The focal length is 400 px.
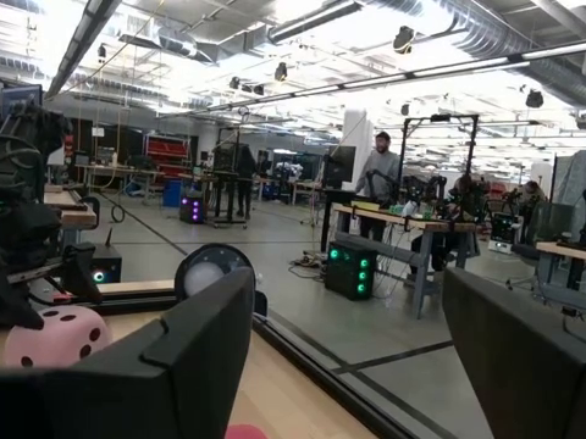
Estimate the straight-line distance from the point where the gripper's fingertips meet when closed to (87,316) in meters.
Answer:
0.500

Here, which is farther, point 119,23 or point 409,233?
point 119,23

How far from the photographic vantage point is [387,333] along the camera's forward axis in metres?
2.909

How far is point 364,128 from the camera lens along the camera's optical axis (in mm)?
5525

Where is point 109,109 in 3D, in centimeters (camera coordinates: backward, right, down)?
(-563.3, -254.1, -153.6)

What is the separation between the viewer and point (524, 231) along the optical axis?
184.39 inches

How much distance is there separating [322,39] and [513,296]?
5560 millimetres

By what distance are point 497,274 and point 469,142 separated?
1748 mm

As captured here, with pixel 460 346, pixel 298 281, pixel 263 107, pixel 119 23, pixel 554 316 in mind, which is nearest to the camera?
pixel 554 316

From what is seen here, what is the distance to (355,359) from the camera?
2.456 m

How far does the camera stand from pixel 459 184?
11.375ft

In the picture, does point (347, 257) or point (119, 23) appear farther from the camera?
point (119, 23)

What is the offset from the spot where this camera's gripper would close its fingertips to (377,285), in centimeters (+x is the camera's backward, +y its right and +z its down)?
(-393.2, 85.7, 66.2)

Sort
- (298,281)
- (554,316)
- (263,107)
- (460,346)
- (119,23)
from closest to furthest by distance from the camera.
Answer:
(554,316)
(460,346)
(298,281)
(119,23)
(263,107)

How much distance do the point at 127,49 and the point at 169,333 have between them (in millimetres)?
6381

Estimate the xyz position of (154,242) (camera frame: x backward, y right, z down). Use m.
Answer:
(-4.465, -1.517, 0.246)

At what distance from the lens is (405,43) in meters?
4.087

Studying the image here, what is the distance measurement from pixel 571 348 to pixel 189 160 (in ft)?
19.821

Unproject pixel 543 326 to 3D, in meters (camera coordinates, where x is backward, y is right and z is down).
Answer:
(-0.069, 0.045, 0.019)

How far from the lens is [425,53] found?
4.858 meters

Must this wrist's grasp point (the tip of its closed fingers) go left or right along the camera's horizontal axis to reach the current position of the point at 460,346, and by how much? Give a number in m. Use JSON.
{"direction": "right", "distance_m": 0.024}

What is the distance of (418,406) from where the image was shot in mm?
2014

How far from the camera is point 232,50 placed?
222.59 inches

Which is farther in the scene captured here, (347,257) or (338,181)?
(338,181)

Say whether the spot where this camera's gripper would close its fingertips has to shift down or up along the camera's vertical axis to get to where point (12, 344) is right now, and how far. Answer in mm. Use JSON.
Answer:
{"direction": "down", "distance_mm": 126}

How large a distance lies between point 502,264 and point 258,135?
152.91 inches

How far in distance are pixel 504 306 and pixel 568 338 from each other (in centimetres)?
1.4
